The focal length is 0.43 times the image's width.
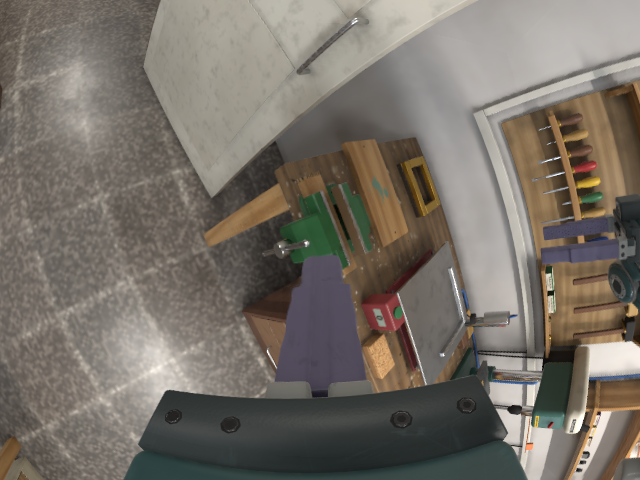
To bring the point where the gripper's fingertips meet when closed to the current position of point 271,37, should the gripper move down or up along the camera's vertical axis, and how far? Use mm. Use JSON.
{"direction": "up", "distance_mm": 547}

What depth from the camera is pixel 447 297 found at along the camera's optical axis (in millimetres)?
789

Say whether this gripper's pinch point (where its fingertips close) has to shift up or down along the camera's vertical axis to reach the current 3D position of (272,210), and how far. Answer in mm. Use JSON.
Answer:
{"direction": "up", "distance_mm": 97}

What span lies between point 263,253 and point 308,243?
154 millimetres

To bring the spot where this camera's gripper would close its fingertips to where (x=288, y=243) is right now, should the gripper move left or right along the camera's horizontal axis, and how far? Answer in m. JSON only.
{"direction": "left", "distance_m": 0.059}

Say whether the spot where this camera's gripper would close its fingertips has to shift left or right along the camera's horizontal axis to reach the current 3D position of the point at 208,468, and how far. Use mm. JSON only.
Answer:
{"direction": "left", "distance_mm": 24}

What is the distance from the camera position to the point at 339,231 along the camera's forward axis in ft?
1.756

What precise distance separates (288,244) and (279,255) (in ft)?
0.086

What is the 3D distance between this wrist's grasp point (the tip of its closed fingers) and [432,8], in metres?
0.507

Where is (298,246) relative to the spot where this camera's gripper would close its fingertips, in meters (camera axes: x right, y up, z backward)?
(-0.037, 0.006, -0.290)

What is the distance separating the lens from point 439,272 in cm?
77.4

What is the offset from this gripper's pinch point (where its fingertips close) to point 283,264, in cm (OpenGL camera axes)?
(-20.7, -12.1, -137.1)

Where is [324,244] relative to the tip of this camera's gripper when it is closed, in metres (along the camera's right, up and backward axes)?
(0.006, 0.009, -0.308)

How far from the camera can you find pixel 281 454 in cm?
4.2

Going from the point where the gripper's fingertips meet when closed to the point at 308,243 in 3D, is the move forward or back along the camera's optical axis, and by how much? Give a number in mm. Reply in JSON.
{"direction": "forward", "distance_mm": 273}

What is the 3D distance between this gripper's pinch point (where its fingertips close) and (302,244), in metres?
0.280

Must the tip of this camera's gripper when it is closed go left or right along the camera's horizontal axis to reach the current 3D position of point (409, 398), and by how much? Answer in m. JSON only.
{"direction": "right", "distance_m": 0.018}

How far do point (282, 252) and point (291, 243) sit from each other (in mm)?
25

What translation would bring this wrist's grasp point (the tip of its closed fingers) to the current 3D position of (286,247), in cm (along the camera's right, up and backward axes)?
(-6.1, 0.4, -31.8)

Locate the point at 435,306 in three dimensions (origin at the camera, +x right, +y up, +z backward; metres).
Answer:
(0.334, -0.192, -0.736)
